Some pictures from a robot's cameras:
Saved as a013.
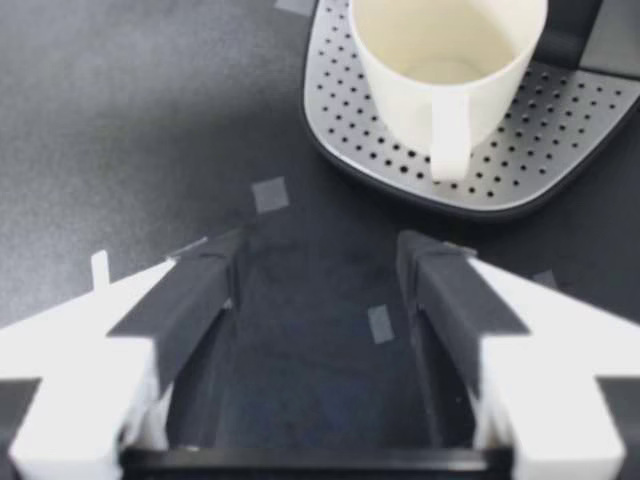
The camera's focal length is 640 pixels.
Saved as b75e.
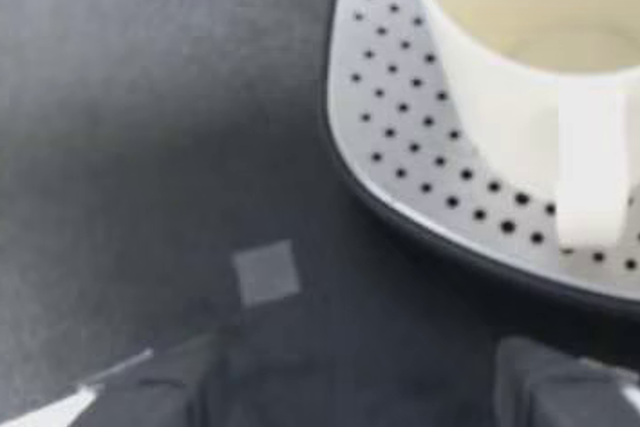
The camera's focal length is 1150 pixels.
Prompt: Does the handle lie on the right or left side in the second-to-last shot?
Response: right

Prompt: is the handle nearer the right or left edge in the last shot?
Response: right

